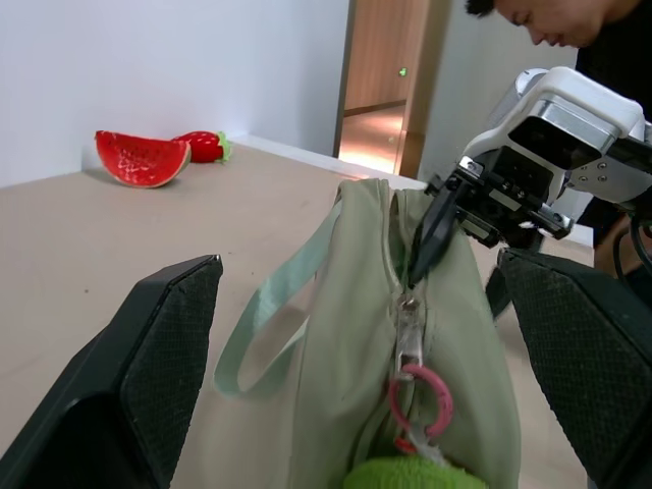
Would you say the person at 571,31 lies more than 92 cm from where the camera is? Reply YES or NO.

NO

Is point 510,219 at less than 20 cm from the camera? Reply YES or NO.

NO

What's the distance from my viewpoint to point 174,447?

Somewhere near 7.1 cm.

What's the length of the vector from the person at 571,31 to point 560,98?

~63.6 cm

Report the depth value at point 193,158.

I'd say 74.6 cm.

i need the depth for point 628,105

18.4 cm, roughly.

